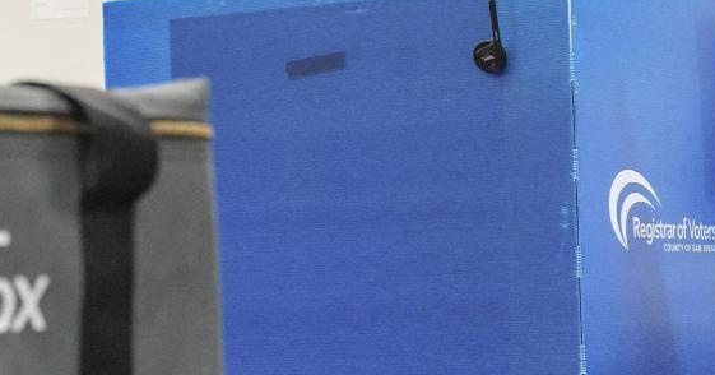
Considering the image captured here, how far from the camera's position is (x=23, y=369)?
55 centimetres

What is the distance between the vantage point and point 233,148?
5.64ft

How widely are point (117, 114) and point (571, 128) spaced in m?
1.03

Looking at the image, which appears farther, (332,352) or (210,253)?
(332,352)

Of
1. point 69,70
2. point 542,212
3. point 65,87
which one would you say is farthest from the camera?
point 69,70

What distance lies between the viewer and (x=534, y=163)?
158cm

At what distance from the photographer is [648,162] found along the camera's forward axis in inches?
67.2

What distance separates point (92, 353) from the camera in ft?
1.89

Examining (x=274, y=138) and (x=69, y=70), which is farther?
(x=69, y=70)

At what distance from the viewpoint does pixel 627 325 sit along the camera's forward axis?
1.64m

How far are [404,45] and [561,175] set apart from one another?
21cm

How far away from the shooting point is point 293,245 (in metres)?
1.69

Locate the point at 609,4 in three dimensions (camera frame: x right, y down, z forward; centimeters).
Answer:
(25, -18, 166)

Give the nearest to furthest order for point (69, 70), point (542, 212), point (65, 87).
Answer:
1. point (65, 87)
2. point (542, 212)
3. point (69, 70)

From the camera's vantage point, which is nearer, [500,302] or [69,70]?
[500,302]

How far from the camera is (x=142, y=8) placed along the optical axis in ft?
5.91

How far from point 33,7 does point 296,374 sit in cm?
207

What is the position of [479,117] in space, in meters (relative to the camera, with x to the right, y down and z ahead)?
(0.12, -0.07, 1.61)

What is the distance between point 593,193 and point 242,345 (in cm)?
39

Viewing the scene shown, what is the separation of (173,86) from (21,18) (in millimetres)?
3053

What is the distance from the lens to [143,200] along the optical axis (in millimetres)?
593

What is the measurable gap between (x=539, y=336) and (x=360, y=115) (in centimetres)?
28

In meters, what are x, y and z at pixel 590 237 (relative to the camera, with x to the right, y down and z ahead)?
(0.22, 0.05, 1.58)
